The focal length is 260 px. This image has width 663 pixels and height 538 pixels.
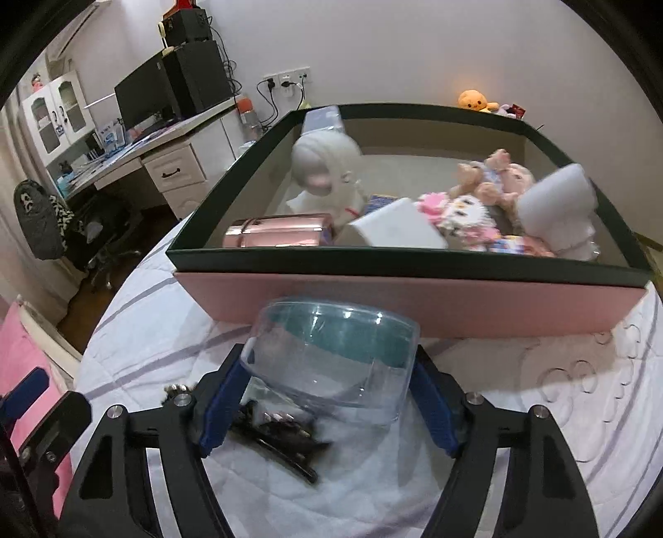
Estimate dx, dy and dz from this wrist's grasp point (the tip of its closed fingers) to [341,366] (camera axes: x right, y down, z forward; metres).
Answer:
(0.003, -0.014, -0.061)

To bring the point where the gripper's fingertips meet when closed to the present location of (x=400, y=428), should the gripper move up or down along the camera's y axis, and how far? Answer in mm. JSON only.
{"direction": "down", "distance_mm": 25}

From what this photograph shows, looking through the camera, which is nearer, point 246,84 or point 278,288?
point 278,288

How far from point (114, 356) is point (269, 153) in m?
0.205

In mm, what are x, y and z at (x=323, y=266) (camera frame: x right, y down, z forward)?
(-1, -6, 92)

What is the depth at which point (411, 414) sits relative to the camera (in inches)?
3.76

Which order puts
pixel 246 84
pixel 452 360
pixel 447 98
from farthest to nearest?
pixel 246 84
pixel 447 98
pixel 452 360

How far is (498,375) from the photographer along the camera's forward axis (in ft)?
0.315

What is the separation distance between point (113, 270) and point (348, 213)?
192.6cm

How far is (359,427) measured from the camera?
95 millimetres

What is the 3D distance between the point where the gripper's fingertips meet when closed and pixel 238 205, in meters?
0.109

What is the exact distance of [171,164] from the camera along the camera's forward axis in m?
0.792

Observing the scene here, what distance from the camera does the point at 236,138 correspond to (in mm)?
1000

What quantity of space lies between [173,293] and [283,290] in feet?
0.357

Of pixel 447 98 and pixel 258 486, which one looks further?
pixel 447 98

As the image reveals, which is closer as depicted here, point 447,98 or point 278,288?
point 278,288

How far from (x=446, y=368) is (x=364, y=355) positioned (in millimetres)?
60

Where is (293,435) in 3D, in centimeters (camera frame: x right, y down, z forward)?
(-1.3, 6.2, 9.1)

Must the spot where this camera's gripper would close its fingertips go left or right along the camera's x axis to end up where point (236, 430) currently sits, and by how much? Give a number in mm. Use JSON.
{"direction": "left", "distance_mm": 41}

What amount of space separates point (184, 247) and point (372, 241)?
0.296 ft

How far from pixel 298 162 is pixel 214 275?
0.263 feet

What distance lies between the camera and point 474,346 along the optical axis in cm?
10.9

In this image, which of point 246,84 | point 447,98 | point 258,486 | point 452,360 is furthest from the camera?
point 246,84

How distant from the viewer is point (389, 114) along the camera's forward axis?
0.722 feet

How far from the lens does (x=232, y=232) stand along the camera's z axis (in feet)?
0.387

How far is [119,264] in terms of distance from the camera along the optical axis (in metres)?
1.386

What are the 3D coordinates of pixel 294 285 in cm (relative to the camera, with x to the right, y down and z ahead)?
(-1.2, 0.1, 10.0)
